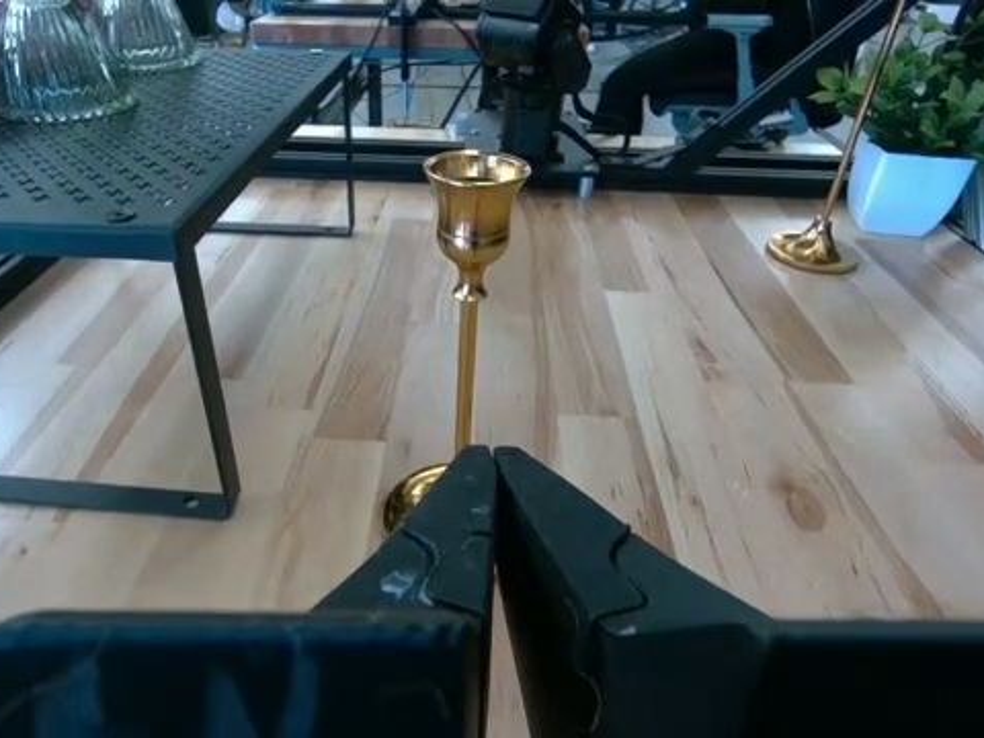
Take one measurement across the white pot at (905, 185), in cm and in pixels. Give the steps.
True size: about 6.5 cm
Edges: (898, 234), (915, 156)
Size in the image = sqrt((915 - 898)^2 + (234 - 156)^2) = 80 px
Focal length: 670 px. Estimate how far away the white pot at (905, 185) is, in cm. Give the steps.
Depth = focal length * true size / size in the image = 670 * 6.5 / 80 = 54.4 cm
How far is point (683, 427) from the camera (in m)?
0.351
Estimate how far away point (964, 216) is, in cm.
53.9
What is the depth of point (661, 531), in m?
0.292
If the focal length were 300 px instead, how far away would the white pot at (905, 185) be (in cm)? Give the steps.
Depth = focal length * true size / size in the image = 300 * 6.5 / 80 = 24.4 cm
